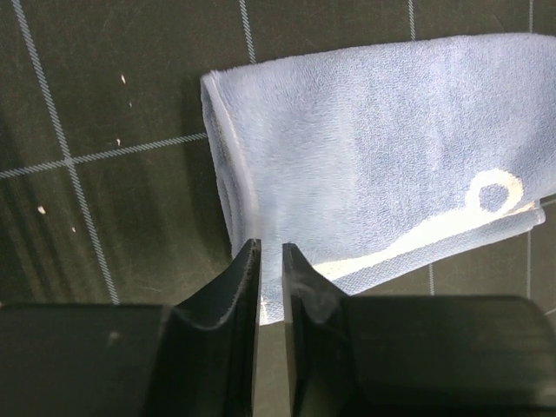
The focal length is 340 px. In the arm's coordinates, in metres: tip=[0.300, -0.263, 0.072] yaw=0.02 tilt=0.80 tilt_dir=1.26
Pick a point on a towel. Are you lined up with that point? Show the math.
Towel: at (393, 158)
Spot straight below the gripper: (251, 236)
Gap right in the picture ≈ 0.086 m
Gap up in the picture ≈ 0.041 m
Picture right, in the arm's axes = (cos(yaw), sin(yaw)) = (cos(0.02), sin(0.02)) = (1.000, 0.020)
Picture up, in the arm's axes = (-sin(yaw), cos(yaw)) = (-0.020, 1.000)
Move = gap right × picture right + gap up × picture up = 0.086 × (1.000, 0.020) + 0.041 × (-0.020, 1.000) = (0.085, 0.043) m
Goal = tip + move = (0.300, -0.263) + (0.085, 0.043) = (0.385, -0.220) m
Length of the move = √(0.085² + 0.043²) = 0.095 m
Lined up (within 0.02 m)? 0.095 ≥ 0.02, so no
